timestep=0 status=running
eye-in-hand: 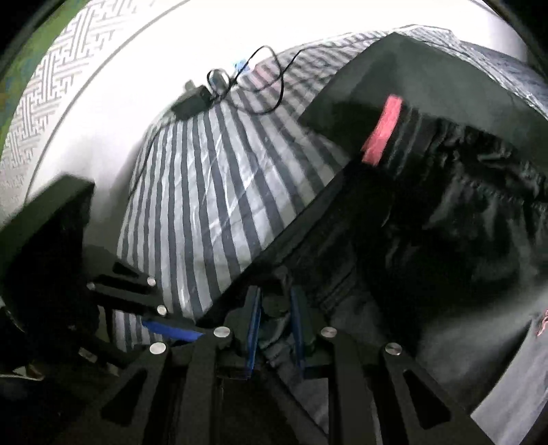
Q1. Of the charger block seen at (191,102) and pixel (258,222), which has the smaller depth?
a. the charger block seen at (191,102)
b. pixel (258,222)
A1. b

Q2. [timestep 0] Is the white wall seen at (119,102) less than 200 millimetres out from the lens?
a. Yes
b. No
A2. b

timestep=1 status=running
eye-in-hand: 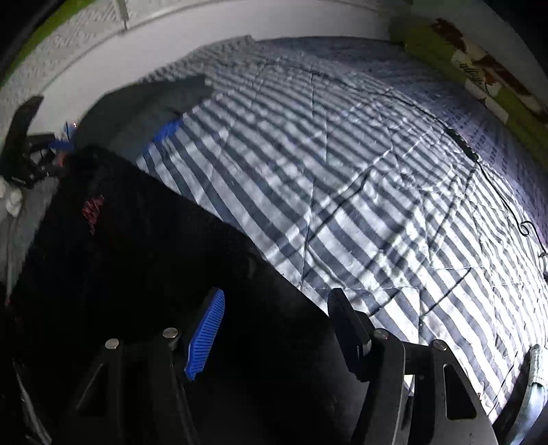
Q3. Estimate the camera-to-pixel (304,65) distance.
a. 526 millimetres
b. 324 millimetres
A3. b

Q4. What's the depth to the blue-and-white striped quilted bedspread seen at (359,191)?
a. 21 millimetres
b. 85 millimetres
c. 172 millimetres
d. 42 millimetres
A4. c

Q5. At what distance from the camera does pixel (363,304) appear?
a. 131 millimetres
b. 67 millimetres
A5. a

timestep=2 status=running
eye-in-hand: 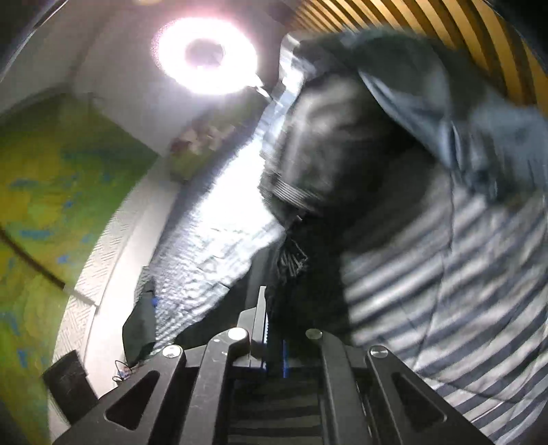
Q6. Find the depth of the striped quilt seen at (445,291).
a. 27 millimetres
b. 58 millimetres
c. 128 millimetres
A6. c

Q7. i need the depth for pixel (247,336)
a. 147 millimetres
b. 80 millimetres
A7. b

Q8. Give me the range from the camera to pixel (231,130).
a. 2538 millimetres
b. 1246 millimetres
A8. b

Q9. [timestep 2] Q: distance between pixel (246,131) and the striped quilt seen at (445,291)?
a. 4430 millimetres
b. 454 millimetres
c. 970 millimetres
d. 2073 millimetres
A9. c

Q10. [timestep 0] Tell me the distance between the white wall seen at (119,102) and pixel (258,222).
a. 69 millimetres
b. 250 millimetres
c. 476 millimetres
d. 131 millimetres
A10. c

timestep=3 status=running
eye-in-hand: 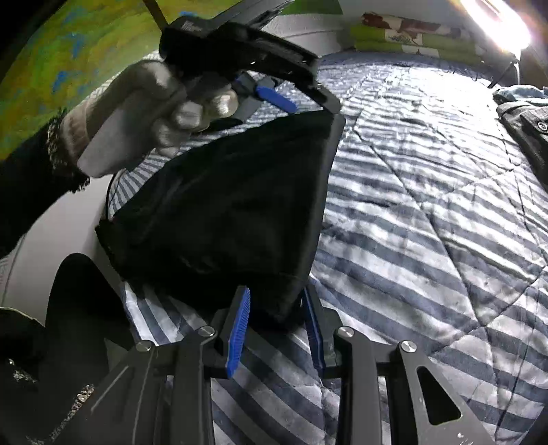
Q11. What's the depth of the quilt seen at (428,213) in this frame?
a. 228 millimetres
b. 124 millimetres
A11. b

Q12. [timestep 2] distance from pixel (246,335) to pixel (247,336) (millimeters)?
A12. 1 millimetre

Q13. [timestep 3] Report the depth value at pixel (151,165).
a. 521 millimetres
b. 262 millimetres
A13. a

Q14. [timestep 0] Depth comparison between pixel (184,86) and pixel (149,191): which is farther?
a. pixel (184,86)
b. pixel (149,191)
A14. a

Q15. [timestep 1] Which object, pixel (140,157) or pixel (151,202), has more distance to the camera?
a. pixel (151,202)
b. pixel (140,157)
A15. b

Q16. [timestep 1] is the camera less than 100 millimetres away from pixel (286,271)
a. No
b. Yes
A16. a

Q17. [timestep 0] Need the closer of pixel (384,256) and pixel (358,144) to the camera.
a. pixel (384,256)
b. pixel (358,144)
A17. a

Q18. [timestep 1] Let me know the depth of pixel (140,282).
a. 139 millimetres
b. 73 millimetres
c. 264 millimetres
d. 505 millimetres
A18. a

